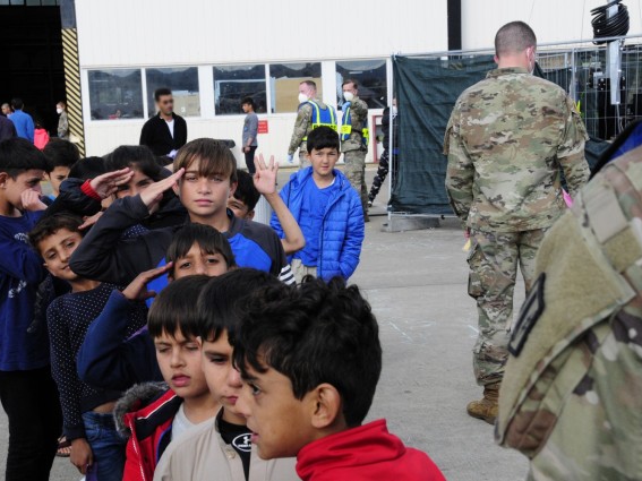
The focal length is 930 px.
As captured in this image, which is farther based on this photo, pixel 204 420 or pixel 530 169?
pixel 530 169

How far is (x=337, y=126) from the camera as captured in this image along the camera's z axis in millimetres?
13017

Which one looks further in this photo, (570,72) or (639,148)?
(570,72)

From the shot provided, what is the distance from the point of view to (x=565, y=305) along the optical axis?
123 centimetres

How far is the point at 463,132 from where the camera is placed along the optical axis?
16.7ft

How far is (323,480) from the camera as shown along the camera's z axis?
71.4 inches

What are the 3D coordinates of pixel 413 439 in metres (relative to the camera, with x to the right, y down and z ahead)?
(0.49, 1.06, 4.95)

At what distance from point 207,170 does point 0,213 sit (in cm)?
110

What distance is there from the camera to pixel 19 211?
422 centimetres

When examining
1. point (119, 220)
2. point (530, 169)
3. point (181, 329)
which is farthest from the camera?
point (530, 169)

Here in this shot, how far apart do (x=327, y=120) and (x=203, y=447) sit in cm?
993

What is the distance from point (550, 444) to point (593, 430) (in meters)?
0.07

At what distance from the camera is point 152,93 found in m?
22.3

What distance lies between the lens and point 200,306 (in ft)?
8.85

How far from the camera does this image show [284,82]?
22.7 metres

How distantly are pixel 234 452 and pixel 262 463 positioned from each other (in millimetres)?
87

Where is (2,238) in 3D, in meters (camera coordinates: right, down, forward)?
(-1.35, -0.01, 3.95)

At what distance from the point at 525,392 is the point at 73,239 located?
2822 millimetres

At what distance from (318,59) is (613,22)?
11796 millimetres

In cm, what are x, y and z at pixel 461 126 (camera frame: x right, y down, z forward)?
(77, -62, 509)

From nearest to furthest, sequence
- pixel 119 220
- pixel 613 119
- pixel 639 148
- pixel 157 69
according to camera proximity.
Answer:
pixel 639 148 < pixel 119 220 < pixel 613 119 < pixel 157 69

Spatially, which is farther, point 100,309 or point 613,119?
point 613,119

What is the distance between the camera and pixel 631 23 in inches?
856
